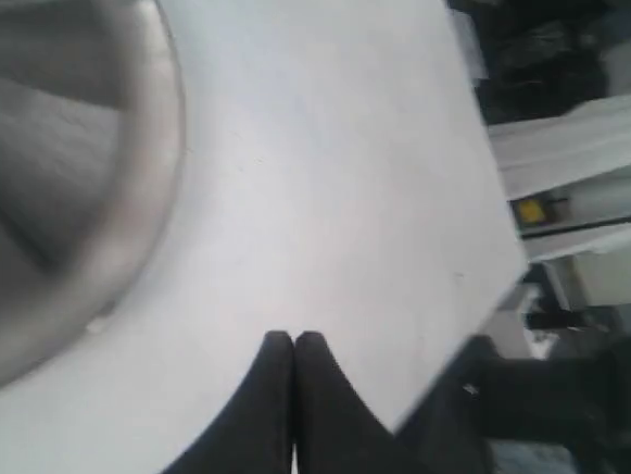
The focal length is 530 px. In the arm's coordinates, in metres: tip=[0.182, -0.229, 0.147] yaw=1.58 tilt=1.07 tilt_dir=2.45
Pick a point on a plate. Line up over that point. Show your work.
Plate: pixel (104, 252)
Going straight down, the gripper lands at: (25, 397)
Gap right in the picture ≈ 0.022 m
Gap up in the picture ≈ 0.060 m
Picture right, in the arm's axes = (cos(yaw), sin(yaw)) = (cos(1.58), sin(1.58)) = (-0.009, 1.000)
Picture up, in the arm's axes = (-sin(yaw), cos(yaw)) = (-1.000, -0.009)
Move = gap right * picture right + gap up * picture up = 0.022 * (-0.009, 1.000) + 0.060 * (-1.000, -0.009) = (-0.060, 0.021) m
Target = tip + move = (0.182, -0.229) + (-0.060, 0.021) = (0.122, -0.208) m
Length of the move = sqrt((-0.060)^2 + 0.021^2) = 0.064 m
Already lined up (within 0.02 m)? 0.064 >= 0.02, so no
